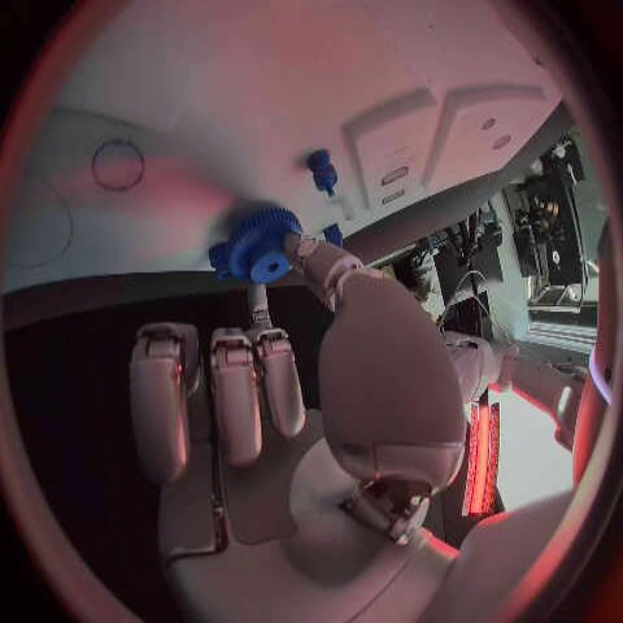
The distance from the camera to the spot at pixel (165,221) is 3.1 inches.
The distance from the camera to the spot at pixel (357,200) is 6.0 inches.
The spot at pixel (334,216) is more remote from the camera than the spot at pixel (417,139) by 3.6 inches.
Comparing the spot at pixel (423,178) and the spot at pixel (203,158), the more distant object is the spot at pixel (423,178).
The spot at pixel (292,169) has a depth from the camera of 3.6 inches.
